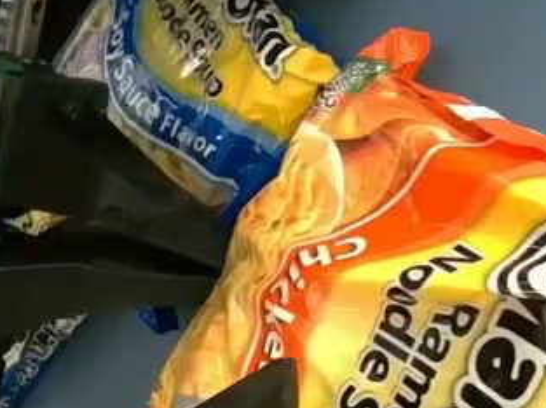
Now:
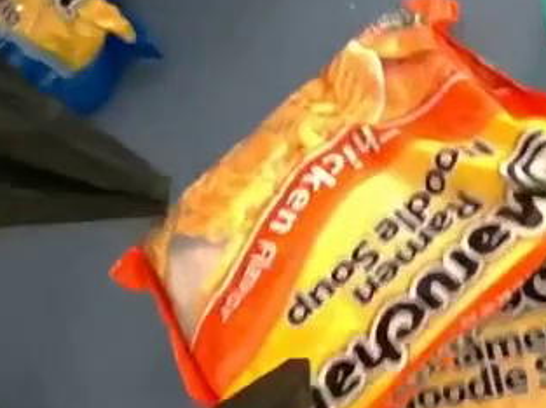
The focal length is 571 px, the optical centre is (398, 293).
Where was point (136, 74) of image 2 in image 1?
hidden
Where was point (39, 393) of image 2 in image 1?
out of view
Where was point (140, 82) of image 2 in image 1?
hidden
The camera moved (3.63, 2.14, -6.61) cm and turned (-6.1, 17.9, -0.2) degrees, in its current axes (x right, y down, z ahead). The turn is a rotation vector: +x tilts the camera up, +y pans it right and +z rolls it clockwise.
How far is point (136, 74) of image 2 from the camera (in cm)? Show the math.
Match in image 1: hidden, so can't triangulate
Depth: about 21.8 cm
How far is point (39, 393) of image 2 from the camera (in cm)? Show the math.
Match in image 1: out of view, so can't triangulate
Depth: about 21.1 cm
